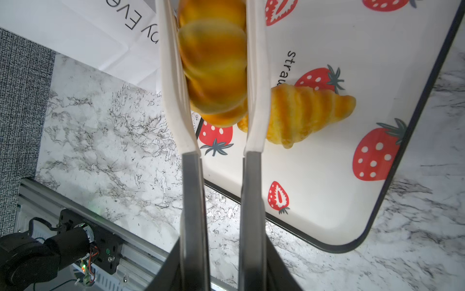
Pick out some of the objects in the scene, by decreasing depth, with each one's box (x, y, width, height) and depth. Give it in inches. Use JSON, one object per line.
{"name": "white strawberry tray", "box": [197, 0, 263, 252], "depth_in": 8.9}
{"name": "white paper bag", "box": [0, 0, 161, 93], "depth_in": 7.9}

